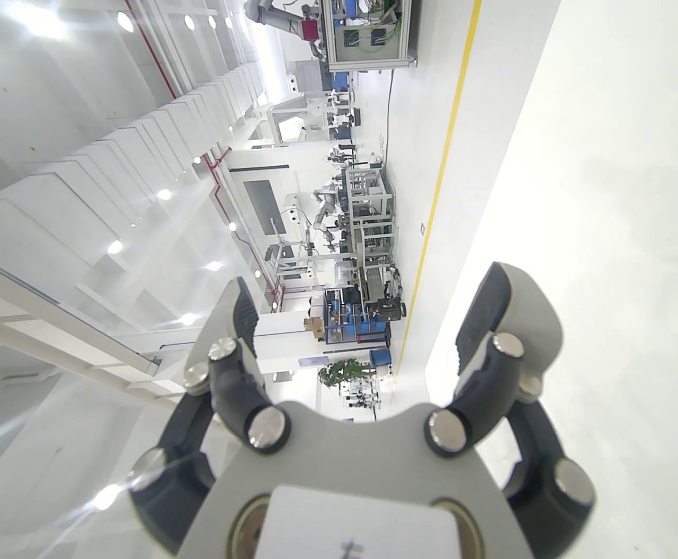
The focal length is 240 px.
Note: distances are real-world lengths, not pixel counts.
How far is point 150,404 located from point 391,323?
15.514ft

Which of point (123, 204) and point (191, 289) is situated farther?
point (191, 289)

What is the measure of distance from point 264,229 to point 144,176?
3.318 m

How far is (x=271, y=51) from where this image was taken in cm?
572.1

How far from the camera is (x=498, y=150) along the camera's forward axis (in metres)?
1.395

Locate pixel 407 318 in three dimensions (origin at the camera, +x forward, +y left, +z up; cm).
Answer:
(390.4, -79.7, -94.3)

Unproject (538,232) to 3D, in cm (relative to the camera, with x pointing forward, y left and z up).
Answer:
(27.6, -21.1, 3.4)

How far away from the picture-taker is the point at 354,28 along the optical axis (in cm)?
227.7

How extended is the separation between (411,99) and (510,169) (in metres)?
3.081

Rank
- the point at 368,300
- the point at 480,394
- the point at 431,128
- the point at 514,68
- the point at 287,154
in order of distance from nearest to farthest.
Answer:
the point at 480,394
the point at 514,68
the point at 431,128
the point at 368,300
the point at 287,154

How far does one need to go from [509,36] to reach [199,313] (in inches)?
243.82

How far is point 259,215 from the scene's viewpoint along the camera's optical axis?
21.391 ft

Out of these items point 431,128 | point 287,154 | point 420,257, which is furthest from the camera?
point 287,154

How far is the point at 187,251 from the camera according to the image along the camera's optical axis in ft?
15.684

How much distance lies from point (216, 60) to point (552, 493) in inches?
286.64

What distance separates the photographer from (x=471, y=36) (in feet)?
5.138

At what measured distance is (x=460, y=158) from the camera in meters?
1.851

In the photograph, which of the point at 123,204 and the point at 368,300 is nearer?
the point at 123,204

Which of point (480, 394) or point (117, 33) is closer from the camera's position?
point (480, 394)

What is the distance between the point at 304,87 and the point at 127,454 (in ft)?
25.802

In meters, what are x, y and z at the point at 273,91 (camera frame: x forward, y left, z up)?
(6.195, 2.256, 4.475)

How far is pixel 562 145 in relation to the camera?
237 mm

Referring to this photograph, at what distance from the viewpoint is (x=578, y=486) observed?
0.192 feet
